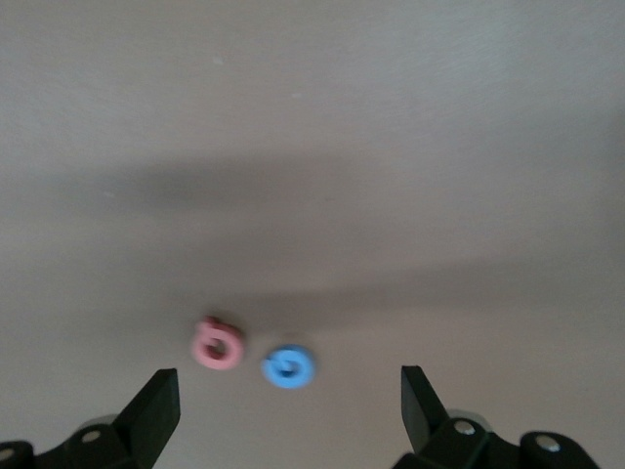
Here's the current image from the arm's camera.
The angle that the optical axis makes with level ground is 74°.
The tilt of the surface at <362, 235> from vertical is 90°.
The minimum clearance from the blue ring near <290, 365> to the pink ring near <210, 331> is 15 mm.
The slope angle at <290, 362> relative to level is 9°.
